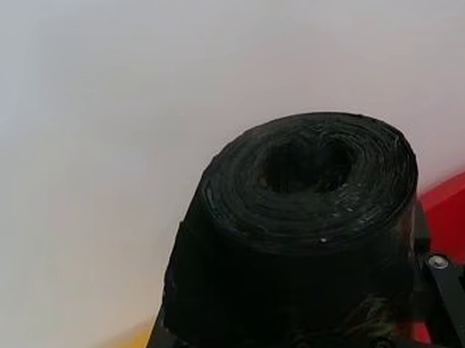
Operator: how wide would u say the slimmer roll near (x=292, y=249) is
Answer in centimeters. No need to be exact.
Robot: 5 centimeters
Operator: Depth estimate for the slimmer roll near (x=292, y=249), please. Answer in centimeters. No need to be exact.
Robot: 11 centimeters
